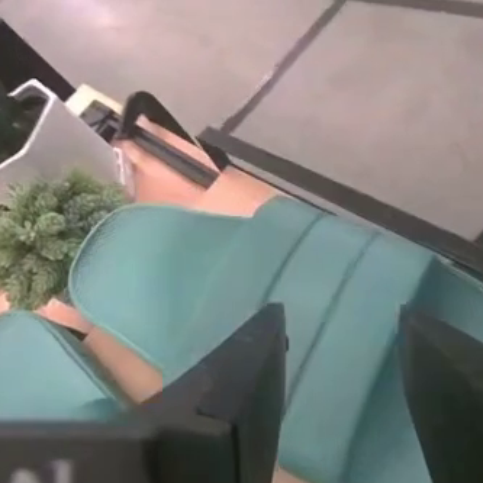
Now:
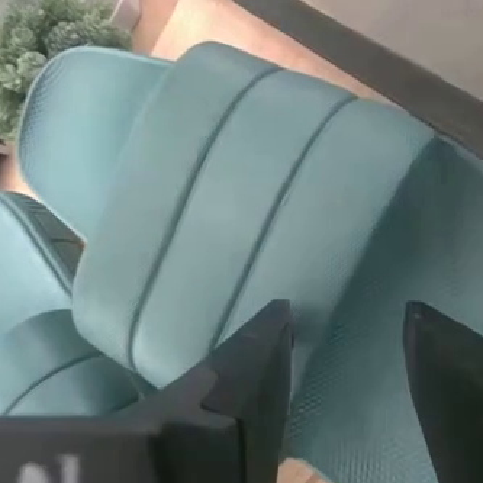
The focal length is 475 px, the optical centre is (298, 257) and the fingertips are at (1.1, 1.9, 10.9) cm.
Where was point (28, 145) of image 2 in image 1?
[81, 276]
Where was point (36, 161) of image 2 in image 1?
[90, 289]
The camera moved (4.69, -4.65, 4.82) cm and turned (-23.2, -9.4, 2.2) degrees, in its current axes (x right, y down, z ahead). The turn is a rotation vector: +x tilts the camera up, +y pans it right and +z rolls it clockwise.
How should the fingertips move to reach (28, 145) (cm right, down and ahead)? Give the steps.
Match in image 1: (81, 276)
Lens distortion: small
With the camera's turn undone = (81, 276) rotated by (23.2, 9.4, -2.2) degrees = (157, 87)
Shift in x = 157 - 28 = 129 px
Pixels from centre = 157 - 298 = -141 px
Depth = (focal length × move right - pixels from centre × move ahead) / shift = (475 × 4.69 - (-141) × 4.82) / 129 = (2227.75 - (-679.62)) / 129 = 2907.37 / 129 = 22.5 cm
Right of the camera ≈ -12.9 cm
Down from the camera ≈ -5.4 cm
Offset = (right, down, depth) - fingertips = (-12.9, -5.4, 22.5) - (1.1, 1.9, 10.9) = (-14.0, -7.3, 11.6) cm
Would the fingertips close on that exact spot? no
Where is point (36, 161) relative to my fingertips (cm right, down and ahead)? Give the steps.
Match in image 1: (90, 289)
Lens distortion: small
With the camera's turn undone = (90, 289) rotated by (23.2, 9.4, -2.2) degrees = (168, 100)
Shift in x = 168 - 36 = 132 px
Pixels from centre = 168 - 298 = -130 px
Depth = (focal length × move right - pixels from centre × move ahead) / shift = (475 × 4.69 - (-130) × 4.82) / 132 = (2227.75 - (-626.6)) / 132 = 2854.35 / 132 = 21.6 cm
Right of the camera = (x - centre x) × depth / focal length = (36 - 298) × 21.6 / 475 = -11.9 cm
Down from the camera = (y - centre y) × depth / focal length = (161 - 257) × 21.6 / 475 = -4.4 cm
Offset = (right, down, depth) - fingertips = (-11.9, -4.4, 21.6) - (1.1, 1.9, 10.9) = (-13.0, -6.3, 10.7) cm
Would the fingertips close on that exact spot? no
